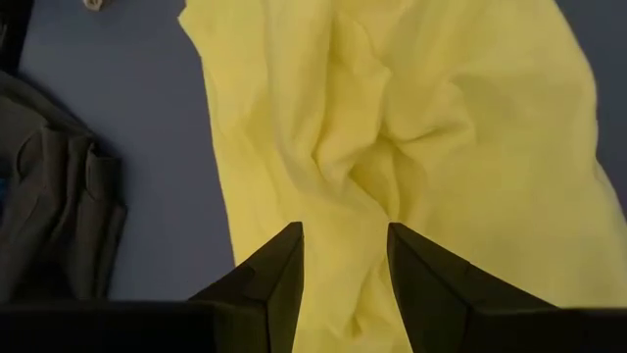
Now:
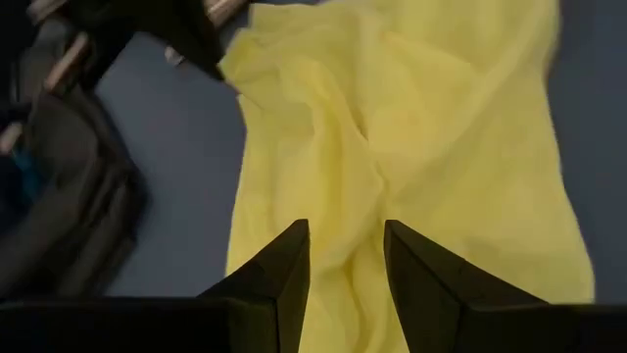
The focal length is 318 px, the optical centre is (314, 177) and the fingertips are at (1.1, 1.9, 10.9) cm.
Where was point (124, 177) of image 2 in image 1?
[90, 146]
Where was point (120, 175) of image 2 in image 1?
[85, 145]
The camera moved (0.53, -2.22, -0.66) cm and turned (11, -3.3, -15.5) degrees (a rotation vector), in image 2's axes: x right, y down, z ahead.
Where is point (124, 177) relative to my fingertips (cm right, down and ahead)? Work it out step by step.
Match in image 1: (90, 146)
Lens distortion: small
Corrected for the turn = (90, 146) rotated by (-11, 3.3, 15.5) degrees = (127, 153)
Shift in y = 153 - 177 = -24 px
Pixels from centre = 153 - 177 = -24 px
Depth = (focal length * move down - pixels from centre * move ahead) / shift = (318 * (-2.22) - (-24) * (-0.66)) / (-24) = (-705.96 - 15.84) / (-24) = -721.8 / (-24) = 30.1 cm
Right of the camera = (x - centre x) * depth / focal length = (124 - 314) * 30.1 / 318 = -18.0 cm
Down from the camera = (y - centre y) * depth / focal length = (177 - 177) * 30.1 / 318 = 0.0 cm
From the fingertips = (right, down, depth) - fingertips = (-18.0, 0.0, 30.1) - (1.1, 1.9, 10.9) = (-19.1, -1.9, 19.2) cm
Between the fingers? no
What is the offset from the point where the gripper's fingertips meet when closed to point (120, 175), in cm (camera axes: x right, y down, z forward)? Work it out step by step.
Match in image 1: (85, 145)
Lens distortion: small
Corrected for the turn = (85, 145) rotated by (-11, 3.3, 15.5) degrees = (123, 151)
Shift in y = 151 - 175 = -24 px
Pixels from centre = 151 - 177 = -26 px
Depth = (focal length * move down - pixels from centre * move ahead) / shift = (318 * (-2.22) - (-26) * (-0.66)) / (-24) = (-705.96 - 17.16) / (-24) = -723.12 / (-24) = 30.1 cm
Right of the camera: about -18.6 cm
Down from the camera: about -0.3 cm
From the fingertips = (right, down, depth) - fingertips = (-18.6, -0.3, 30.1) - (1.1, 1.9, 10.9) = (-19.7, -2.2, 19.2) cm
Between the fingers? no
